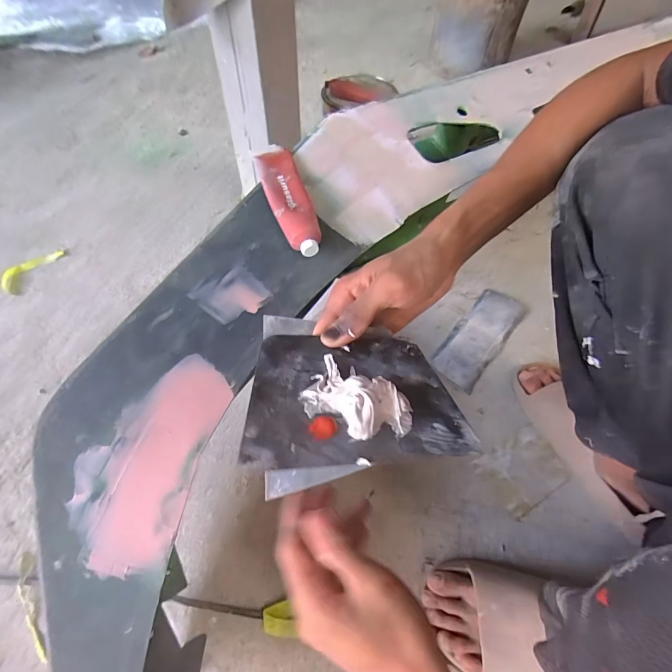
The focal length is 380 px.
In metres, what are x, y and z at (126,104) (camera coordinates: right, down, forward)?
(-0.812, -0.897, 1.460)

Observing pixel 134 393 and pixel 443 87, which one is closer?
pixel 134 393

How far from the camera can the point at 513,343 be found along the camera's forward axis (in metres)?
0.699

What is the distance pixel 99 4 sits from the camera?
6.530 feet

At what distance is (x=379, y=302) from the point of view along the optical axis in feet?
0.830

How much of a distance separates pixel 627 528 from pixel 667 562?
1.742ft

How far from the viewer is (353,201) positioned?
475mm

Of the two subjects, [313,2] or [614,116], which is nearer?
[614,116]

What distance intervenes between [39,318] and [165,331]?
570 millimetres

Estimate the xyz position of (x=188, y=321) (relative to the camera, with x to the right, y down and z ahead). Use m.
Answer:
(-0.151, -0.014, 0.385)

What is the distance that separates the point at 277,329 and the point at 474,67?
1516 mm

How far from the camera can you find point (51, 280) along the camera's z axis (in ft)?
2.741

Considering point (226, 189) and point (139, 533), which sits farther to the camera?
point (226, 189)

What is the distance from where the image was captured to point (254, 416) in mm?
211

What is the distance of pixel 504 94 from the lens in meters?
0.613

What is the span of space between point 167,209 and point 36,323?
40.2 centimetres

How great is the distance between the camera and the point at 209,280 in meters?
0.406

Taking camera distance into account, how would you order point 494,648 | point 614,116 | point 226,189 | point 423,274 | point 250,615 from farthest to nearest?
point 226,189
point 250,615
point 494,648
point 614,116
point 423,274

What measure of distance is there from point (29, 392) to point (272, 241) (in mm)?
549

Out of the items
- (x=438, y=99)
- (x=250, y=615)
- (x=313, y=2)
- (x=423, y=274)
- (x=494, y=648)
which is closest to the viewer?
(x=423, y=274)

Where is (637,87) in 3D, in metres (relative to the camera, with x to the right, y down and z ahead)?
(0.238, -0.196, 0.297)

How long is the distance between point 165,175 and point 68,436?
0.960 m

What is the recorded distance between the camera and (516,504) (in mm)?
552
